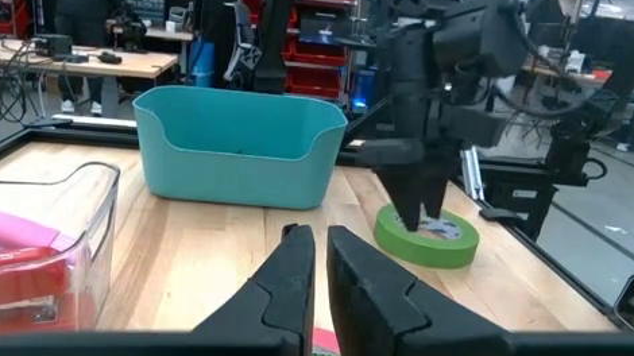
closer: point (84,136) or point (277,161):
point (277,161)
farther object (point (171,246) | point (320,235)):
point (320,235)
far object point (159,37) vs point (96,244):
point (159,37)
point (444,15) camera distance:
43.5 cm
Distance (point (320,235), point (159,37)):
380.7 cm
